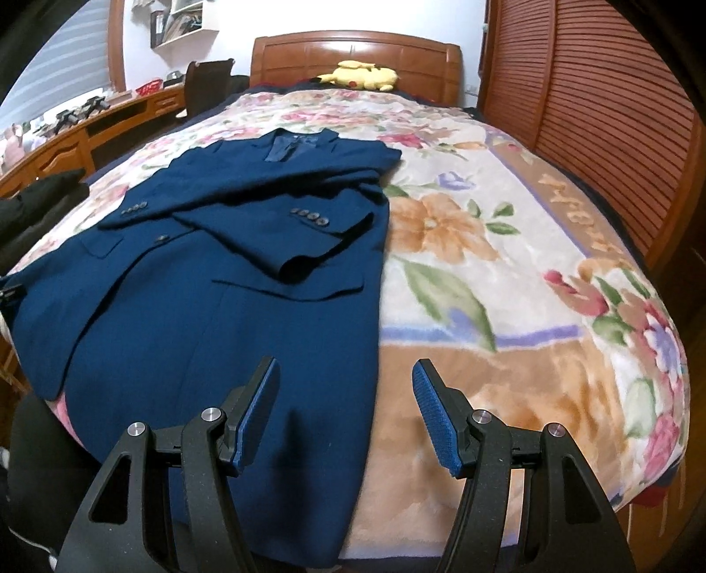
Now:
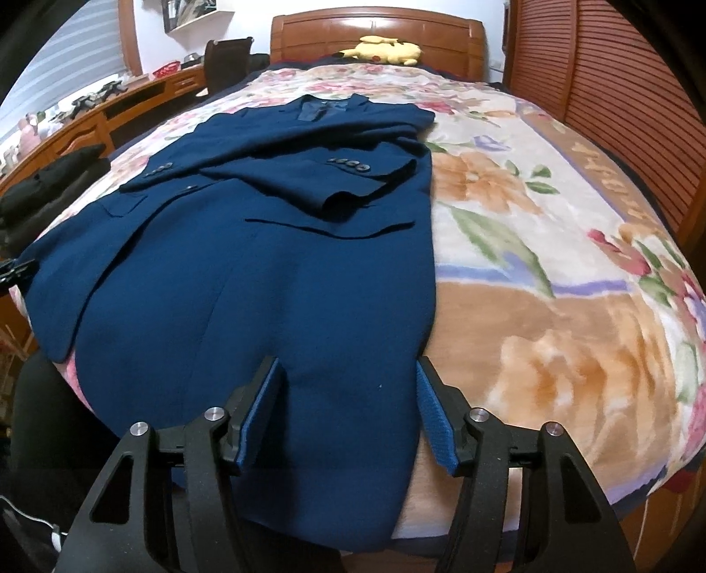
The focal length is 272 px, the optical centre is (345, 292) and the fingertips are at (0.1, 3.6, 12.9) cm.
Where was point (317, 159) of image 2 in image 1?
[281, 211]
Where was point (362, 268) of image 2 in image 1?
[312, 334]
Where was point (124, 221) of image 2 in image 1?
[103, 264]
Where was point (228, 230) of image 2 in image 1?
[198, 290]
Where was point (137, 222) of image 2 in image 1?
[115, 274]
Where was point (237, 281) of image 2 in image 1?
[206, 345]
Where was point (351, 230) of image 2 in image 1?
[306, 292]
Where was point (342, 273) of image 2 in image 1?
[295, 339]
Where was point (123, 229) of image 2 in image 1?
[103, 279]
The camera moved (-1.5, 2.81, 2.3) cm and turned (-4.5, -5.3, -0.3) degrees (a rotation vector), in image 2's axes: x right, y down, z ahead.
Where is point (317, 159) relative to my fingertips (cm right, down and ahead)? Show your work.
Match in image 1: (281, 211)
Lens distortion: too large to triangulate
Estimated depth: about 27.6 cm
Right of the camera: about -3.0 cm
Down from the camera: about -14.7 cm
Offset = (right, down, depth) - fingertips = (-3.0, -14.7, 27.6) - (0.1, 3.6, 12.9) = (-3.1, -18.3, 14.7) cm
Would closing now pinch that exact spot? no
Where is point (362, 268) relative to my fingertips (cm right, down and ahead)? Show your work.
Match in image 1: (312, 334)
Lens distortion: small
With the camera's turn undone = (312, 334) rotated by (4.5, 5.3, 0.3) degrees = (337, 312)
Disparity in y = 312 - 268 = 44 px
Pixels from centre = 312 - 292 = 20 px
Depth = (focal length * move down - pixels from centre * move ahead) / disparity = (272 * 2.81 - 20 * 2.3) / 44 = (764.32 - 46) / 44 = 718.32 / 44 = 16.3 cm
Right of the camera = (x - centre x) * depth / focal length = (362 - 345) * 16.3 / 272 = 1.0 cm
Down from the camera = (y - centre y) * depth / focal length = (268 - 292) * 16.3 / 272 = -1.4 cm
Offset = (right, down, depth) - fingertips = (1.0, -1.4, 16.3) - (0.1, 3.6, 12.9) = (0.9, -5.0, 3.4) cm
Would closing now pinch that exact spot? no
